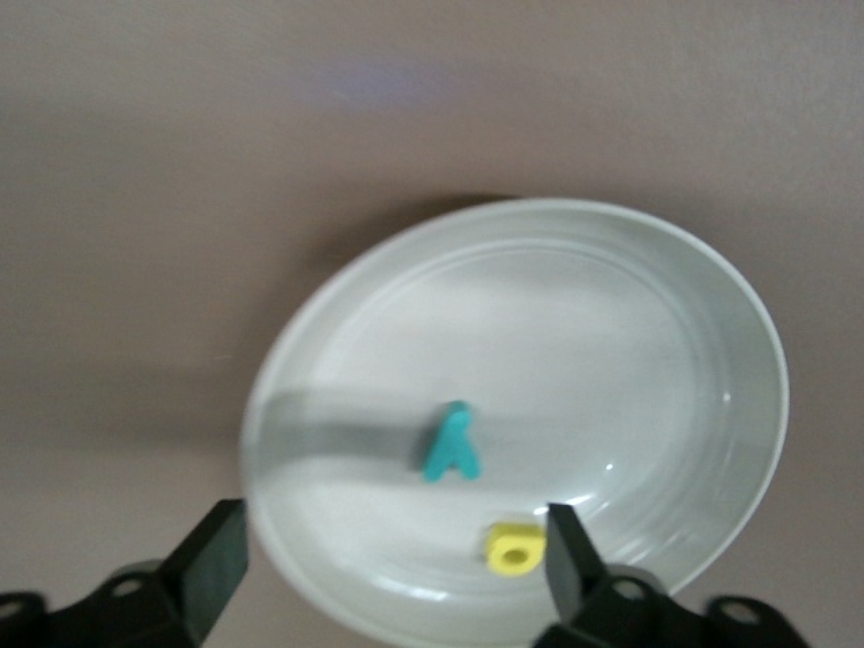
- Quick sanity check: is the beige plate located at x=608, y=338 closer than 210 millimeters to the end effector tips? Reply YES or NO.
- YES.
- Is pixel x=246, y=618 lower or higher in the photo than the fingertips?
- Lower.
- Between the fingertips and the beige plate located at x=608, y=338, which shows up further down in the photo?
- The fingertips.
